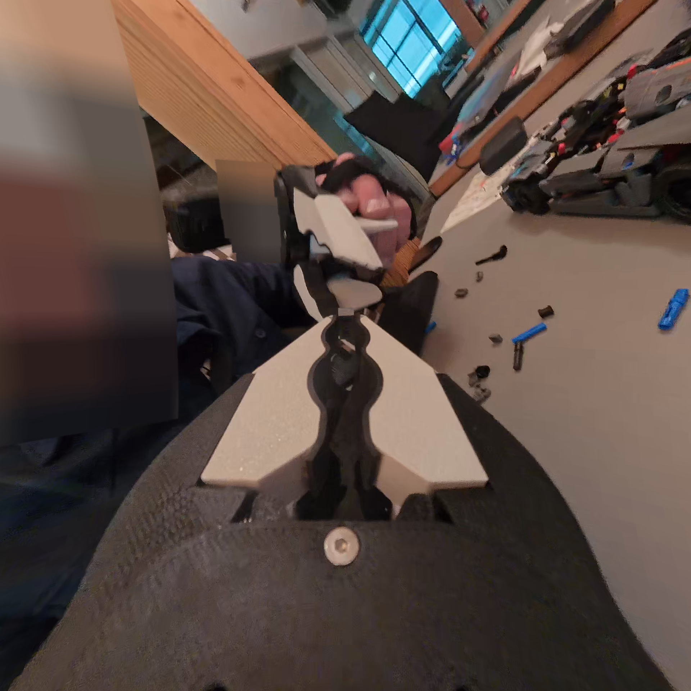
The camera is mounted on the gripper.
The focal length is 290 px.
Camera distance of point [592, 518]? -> That's 5.1 inches.
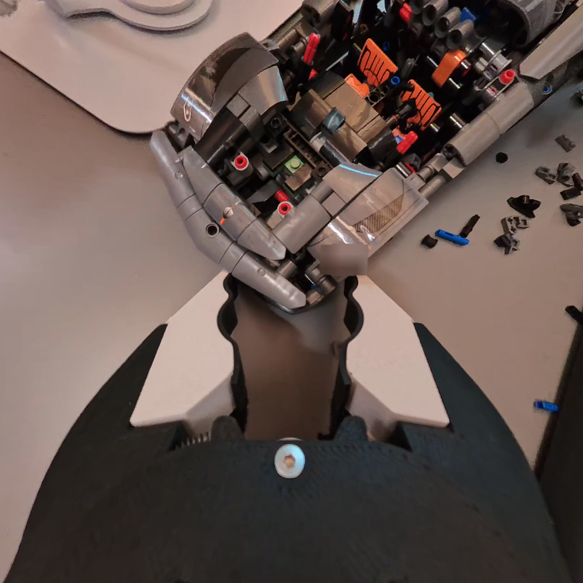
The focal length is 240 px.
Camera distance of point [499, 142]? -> That's 8.4 inches.
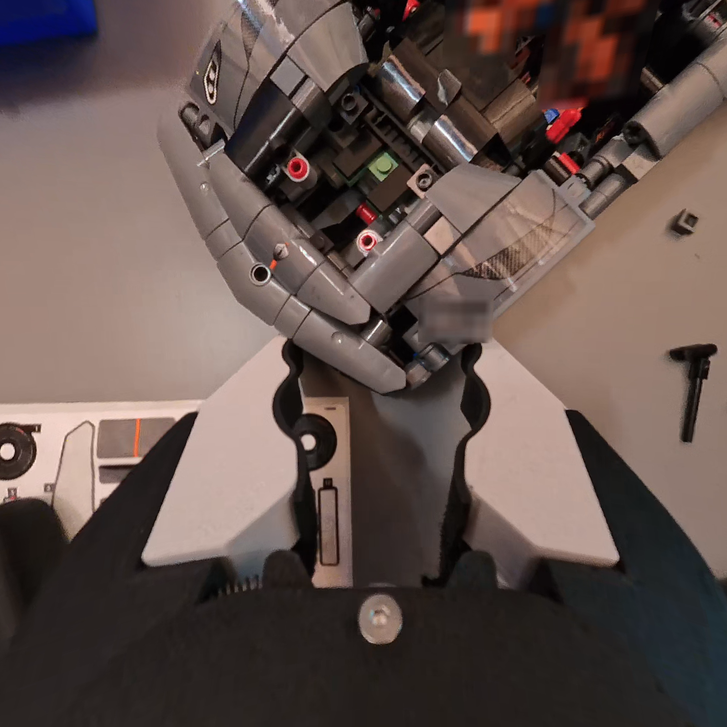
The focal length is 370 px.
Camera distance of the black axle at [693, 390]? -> That's 5.7 inches.
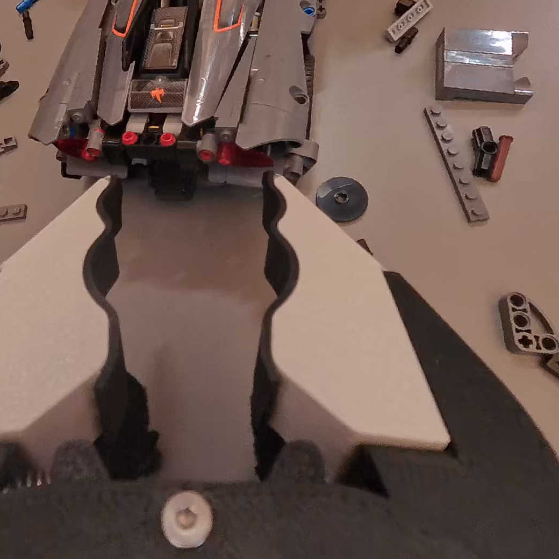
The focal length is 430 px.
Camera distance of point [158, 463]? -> That's 7.2 inches.
